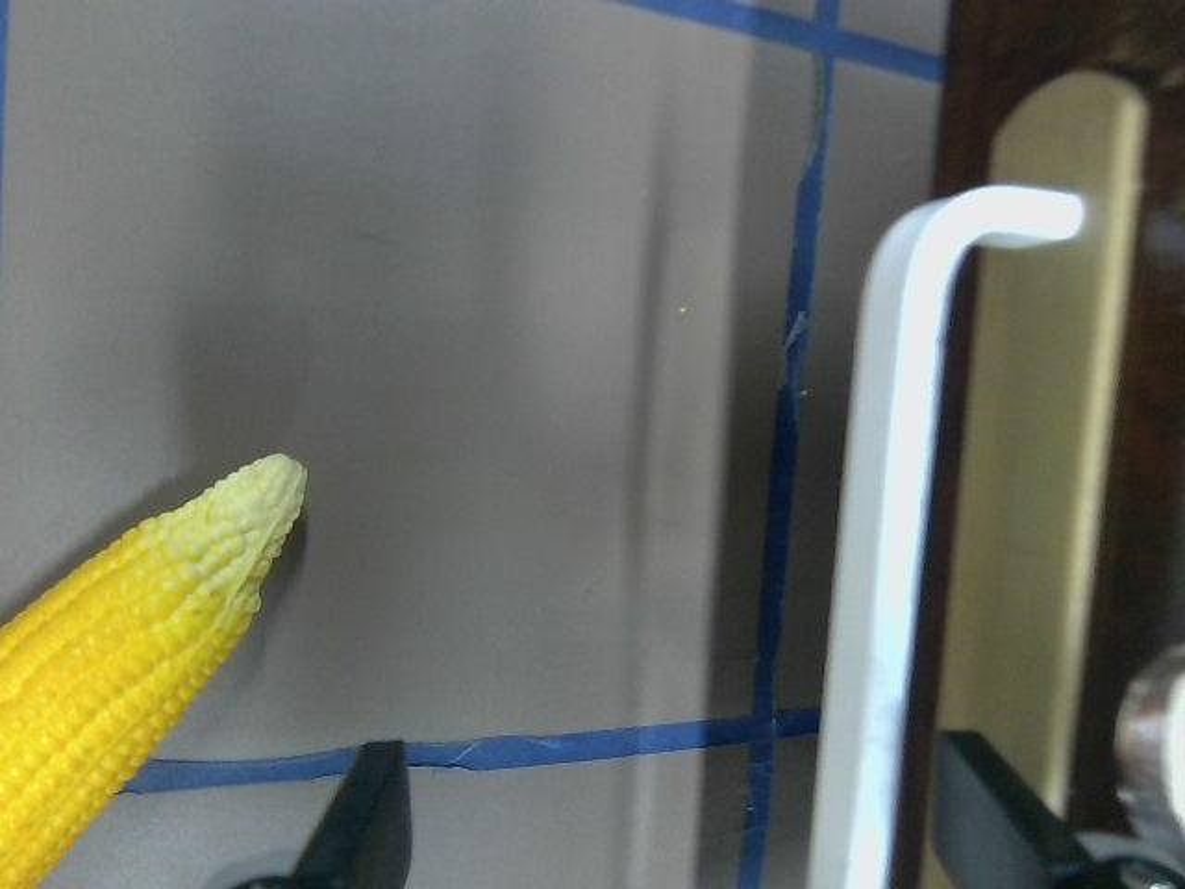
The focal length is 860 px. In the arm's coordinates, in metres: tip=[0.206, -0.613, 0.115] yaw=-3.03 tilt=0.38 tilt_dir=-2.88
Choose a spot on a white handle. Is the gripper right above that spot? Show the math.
White handle: pixel (928, 241)
Where the gripper would land: (499, 609)
Offset right in the picture ≈ 0.045 m
Offset up in the picture ≈ 0.094 m
Picture right, in the arm's axes = (cos(yaw), sin(yaw)) = (cos(-3.03), sin(-3.03)) = (-0.994, -0.111)
Picture up, in the arm's axes = (-sin(yaw), cos(yaw)) = (0.111, -0.994)
Move = offset right · picture right + offset up · picture up = 0.045 · (-0.994, -0.111) + 0.094 · (0.111, -0.994) = (-0.034, -0.098) m
New position = tip + move = (0.206, -0.613) + (-0.034, -0.098) = (0.172, -0.711) m
Distance to move = √((-0.034)² + (-0.098)²) = 0.104 m
Lined up (within 0.02 m)? 0.104 ≥ 0.02, so no
